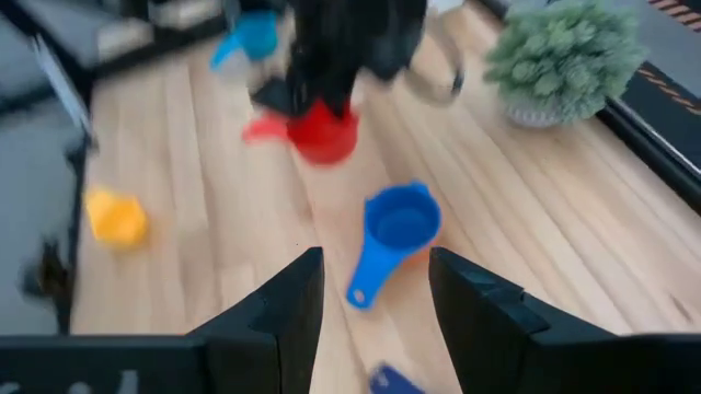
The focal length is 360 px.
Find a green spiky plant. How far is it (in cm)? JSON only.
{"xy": [565, 58], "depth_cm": 37.1}
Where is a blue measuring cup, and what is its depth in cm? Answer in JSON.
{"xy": [402, 211], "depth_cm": 41.7}
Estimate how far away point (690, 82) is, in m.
1.476
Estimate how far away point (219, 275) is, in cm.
44.3
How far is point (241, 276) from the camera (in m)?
0.437
